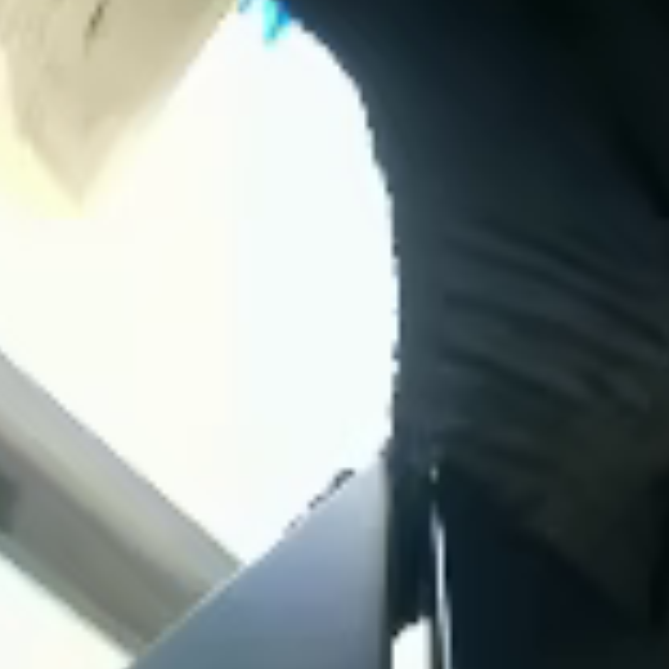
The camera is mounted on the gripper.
depth of the spot at pixel (22, 472)
Answer:
Approximately 32.6 centimeters
Please verify whether the lens is less than 40 centimeters from the spot at pixel (3, 292). Answer yes or no.
Answer:
Yes
Given 50 centimeters, is the spot at pixel (241, 260) nearer the camera than that? Answer yes or no.
Answer:
Yes
How much distance separates the camera from the spot at pixel (183, 202)?
Answer:
Approximately 32.4 centimeters
From the spot at pixel (22, 472), how far is the spot at pixel (170, 363)?
Answer:
Approximately 3.8 centimeters
Does the spot at pixel (279, 311) lie beyond 10 centimeters of the camera? Answer yes or no.
Answer:
Yes
